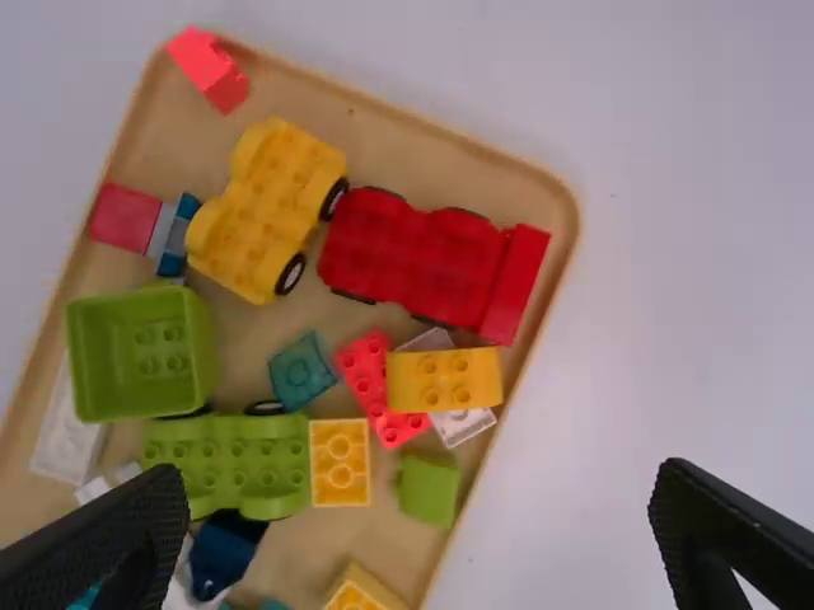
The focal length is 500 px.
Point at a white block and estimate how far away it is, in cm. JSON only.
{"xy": [69, 444], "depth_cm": 28.3}
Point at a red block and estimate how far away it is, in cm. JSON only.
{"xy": [196, 51], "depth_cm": 26.3}
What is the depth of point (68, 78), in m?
0.296
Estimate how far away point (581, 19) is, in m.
0.293
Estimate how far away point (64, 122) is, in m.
0.297
